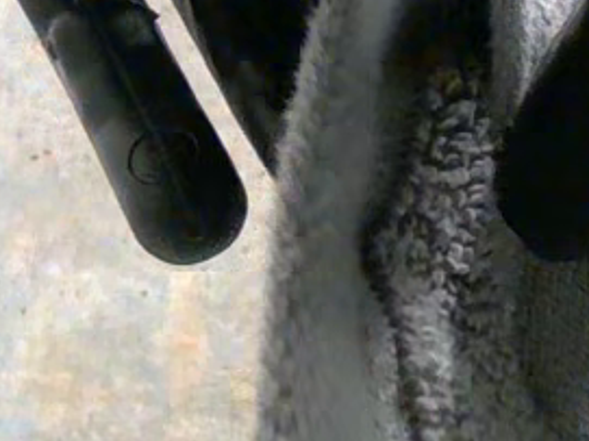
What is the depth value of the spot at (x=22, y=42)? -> About 0.699 metres
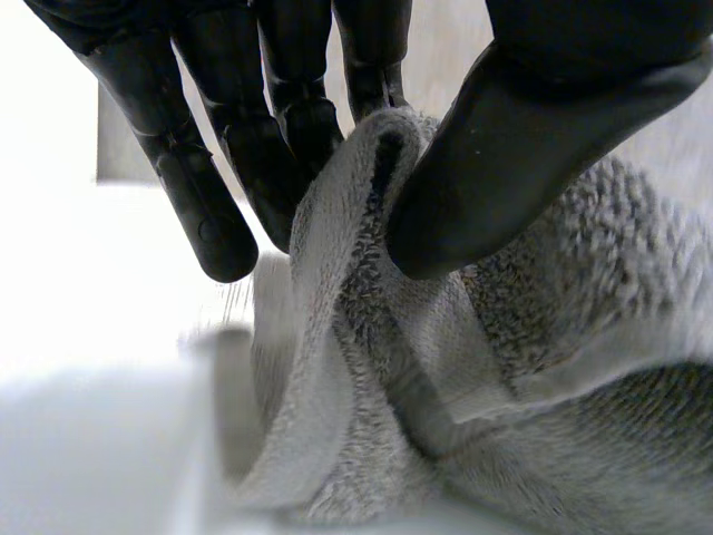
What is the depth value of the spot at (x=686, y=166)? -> About 0.631 metres
